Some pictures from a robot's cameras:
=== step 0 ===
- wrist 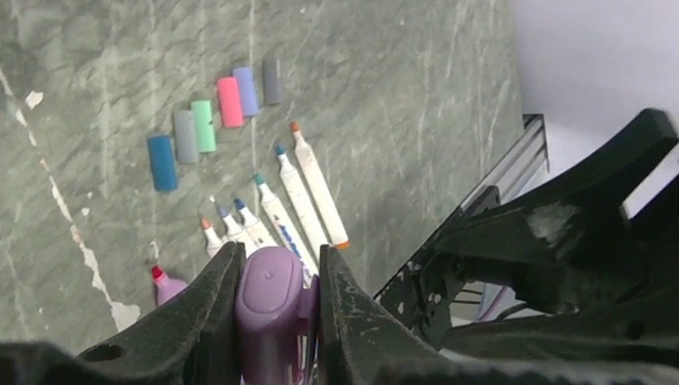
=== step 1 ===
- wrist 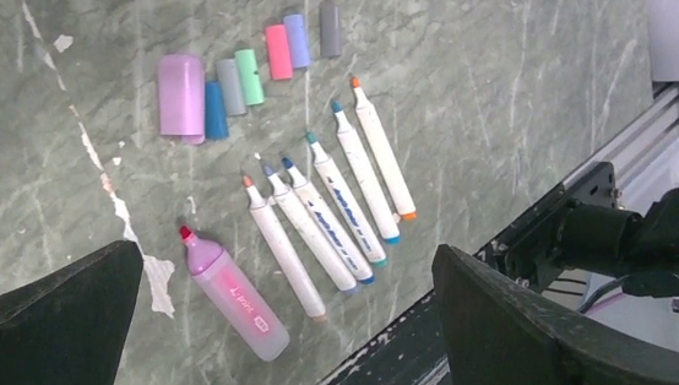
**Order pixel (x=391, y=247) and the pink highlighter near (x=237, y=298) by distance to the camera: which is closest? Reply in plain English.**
Of the two, pixel (x=391, y=247) and the pink highlighter near (x=237, y=298), the one nearest the camera is the pink highlighter near (x=237, y=298).

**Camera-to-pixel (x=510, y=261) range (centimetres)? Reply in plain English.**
The estimated depth of pixel (x=510, y=261) from the camera is 47.4 cm.

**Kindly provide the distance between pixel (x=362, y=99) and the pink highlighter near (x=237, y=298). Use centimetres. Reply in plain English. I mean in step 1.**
Pixel (x=362, y=99) and the pink highlighter near (x=237, y=298) sit about 14.9 cm from each other.

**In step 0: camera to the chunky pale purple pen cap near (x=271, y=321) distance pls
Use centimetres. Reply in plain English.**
Judging by eye, the chunky pale purple pen cap near (x=271, y=321) is 11.2 cm from the camera.

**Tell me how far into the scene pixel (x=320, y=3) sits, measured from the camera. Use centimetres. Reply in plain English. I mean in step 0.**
In camera coordinates, pixel (x=320, y=3) has a depth of 39.3 cm.

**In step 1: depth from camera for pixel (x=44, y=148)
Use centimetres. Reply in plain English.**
The distance between the lens and pixel (x=44, y=148) is 23.7 cm.

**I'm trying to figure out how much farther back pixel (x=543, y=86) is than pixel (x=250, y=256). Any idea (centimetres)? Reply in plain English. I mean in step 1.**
Behind pixel (x=250, y=256), at a greater camera distance, sits pixel (x=543, y=86), by 17.5 cm.

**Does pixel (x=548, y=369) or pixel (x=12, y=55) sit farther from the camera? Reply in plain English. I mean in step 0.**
Depth comparison of pixel (x=548, y=369) and pixel (x=12, y=55): the farther is pixel (x=12, y=55).

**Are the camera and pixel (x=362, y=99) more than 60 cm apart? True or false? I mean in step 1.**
False

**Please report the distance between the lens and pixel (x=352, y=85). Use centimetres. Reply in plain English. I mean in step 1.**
The camera sees pixel (x=352, y=85) at a depth of 34.5 cm.

